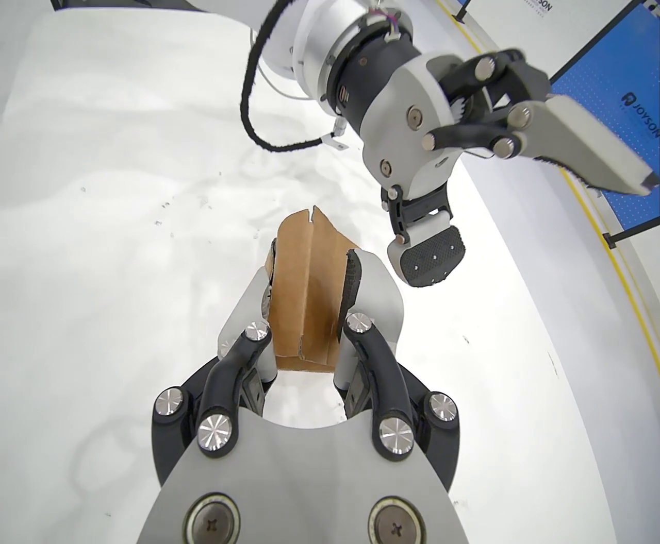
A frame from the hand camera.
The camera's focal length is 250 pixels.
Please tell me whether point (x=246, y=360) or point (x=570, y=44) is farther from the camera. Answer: Point (x=570, y=44).
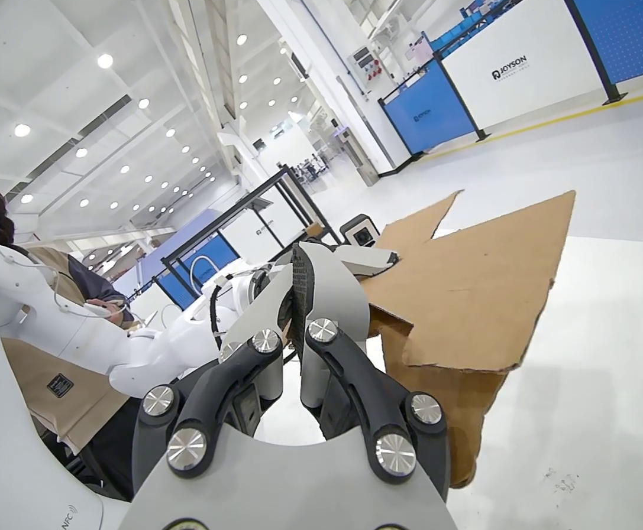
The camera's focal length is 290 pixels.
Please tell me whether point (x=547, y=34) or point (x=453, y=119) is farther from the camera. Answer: Point (x=453, y=119).
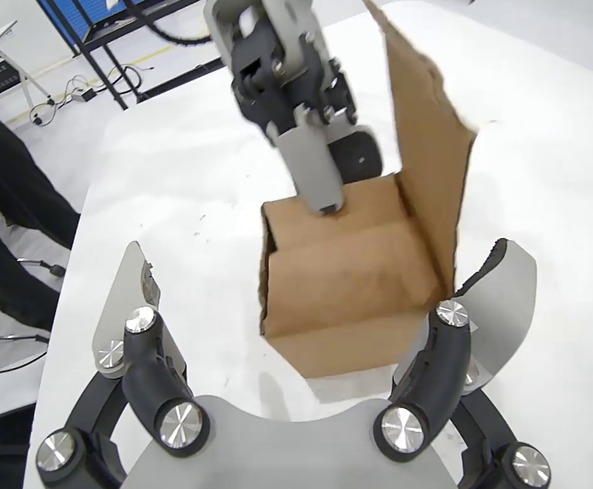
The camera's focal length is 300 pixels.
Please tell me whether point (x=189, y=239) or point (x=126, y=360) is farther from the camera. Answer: Point (x=189, y=239).
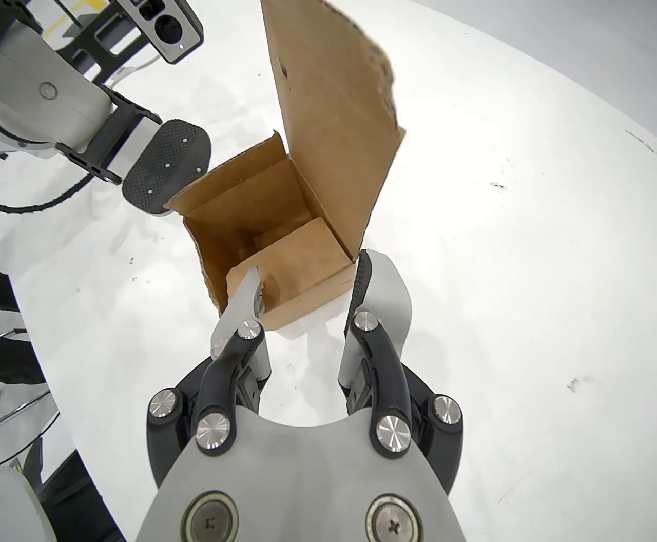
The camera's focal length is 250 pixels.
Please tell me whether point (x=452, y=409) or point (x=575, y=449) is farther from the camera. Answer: Point (x=575, y=449).
